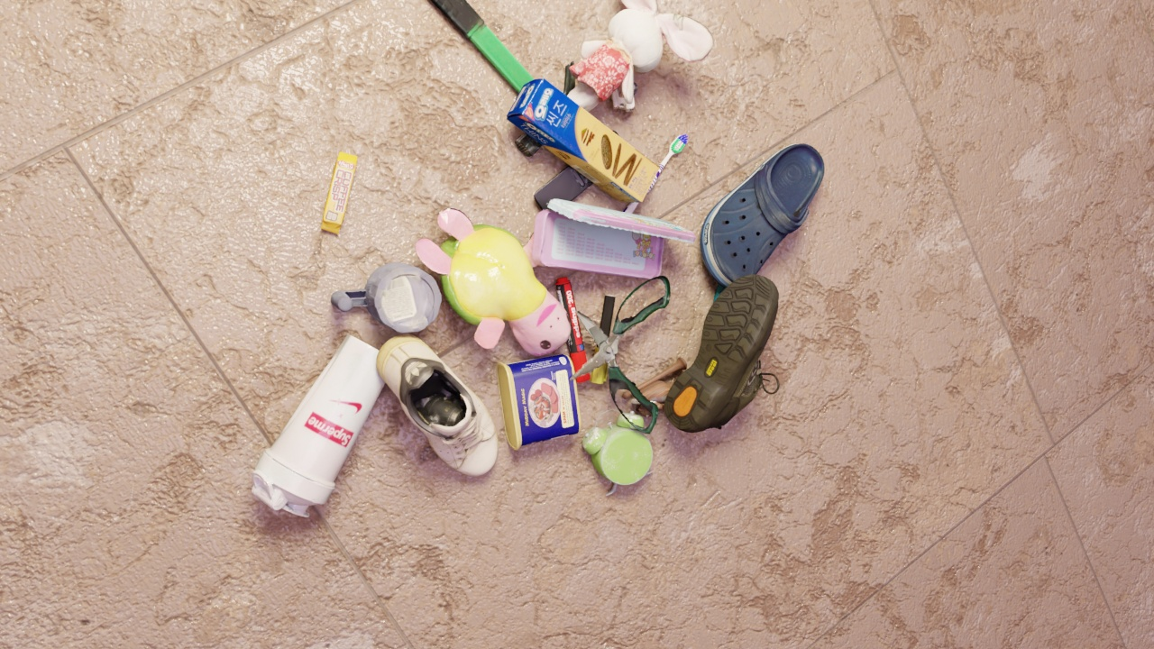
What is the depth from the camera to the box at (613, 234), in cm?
107.4
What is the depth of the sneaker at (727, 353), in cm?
115.5
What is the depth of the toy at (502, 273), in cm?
106.2
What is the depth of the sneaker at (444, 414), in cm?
102.1
